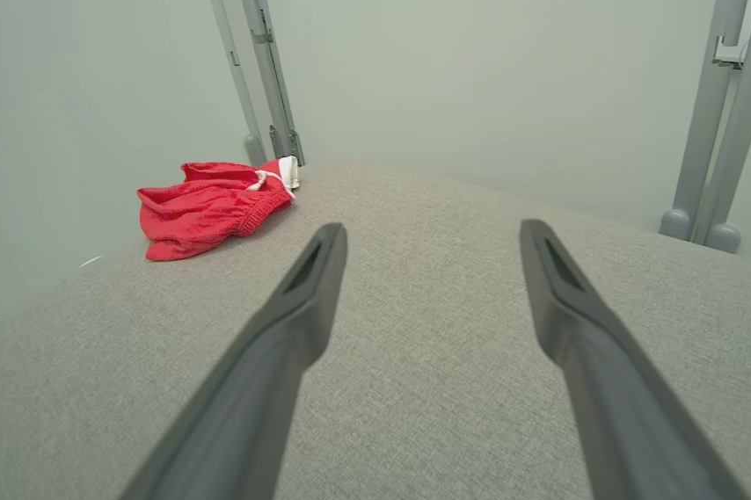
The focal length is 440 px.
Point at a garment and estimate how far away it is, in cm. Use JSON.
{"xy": [210, 206], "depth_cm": 45.8}
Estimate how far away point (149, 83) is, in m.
0.959
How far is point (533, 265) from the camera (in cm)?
9.8
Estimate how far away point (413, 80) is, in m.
0.909
